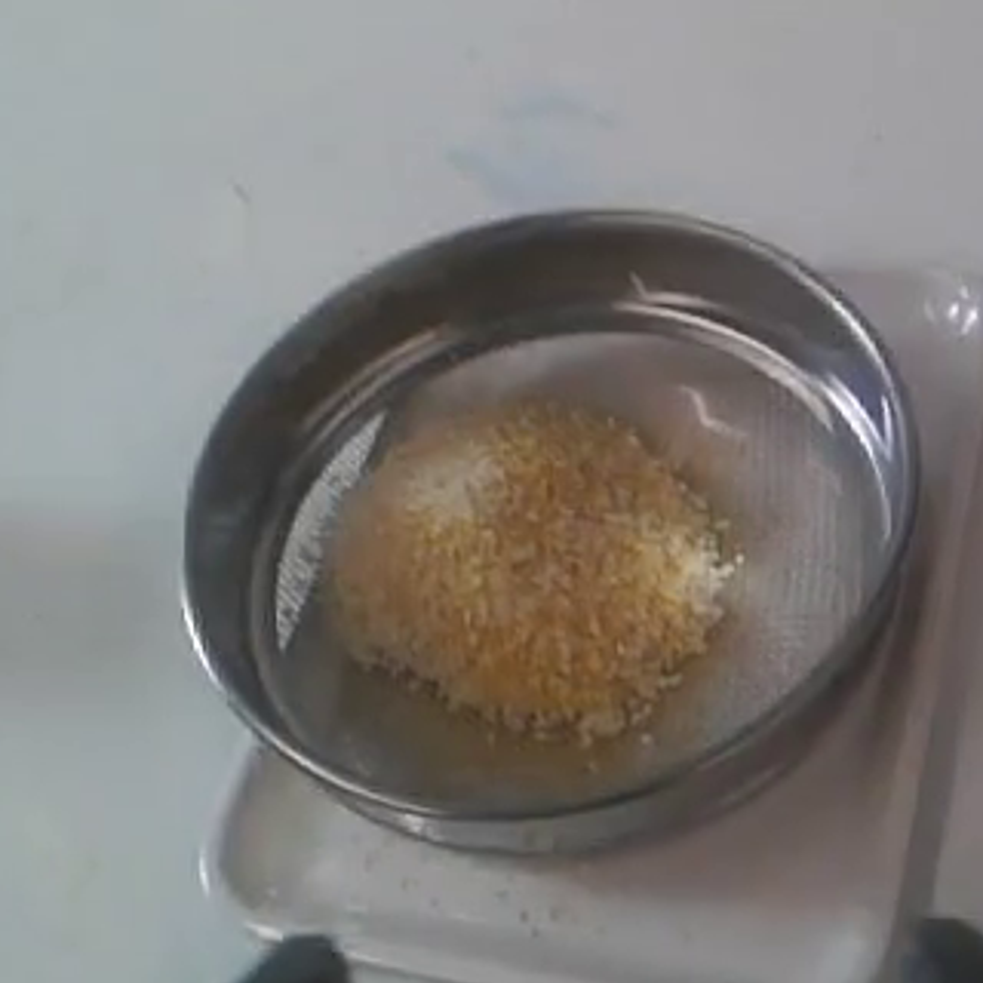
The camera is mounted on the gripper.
object width the sieve at pixel (674, 324) (centimetres):
19.8
further back: the sieve at pixel (674, 324) or the white tray at pixel (748, 923):
sieve
distance between the sieve at pixel (674, 324) and the white tray at pixel (748, 923) (centimetres):
19.3
